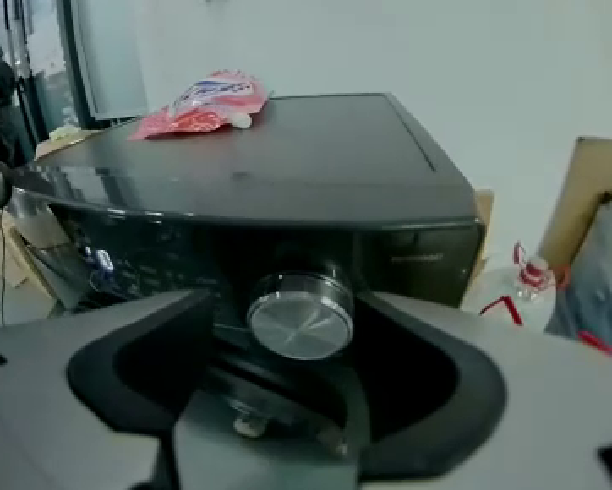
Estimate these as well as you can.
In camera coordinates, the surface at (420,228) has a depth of thirteen centimetres.
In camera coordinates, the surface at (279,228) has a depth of fourteen centimetres.
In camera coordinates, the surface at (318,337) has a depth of fifteen centimetres.
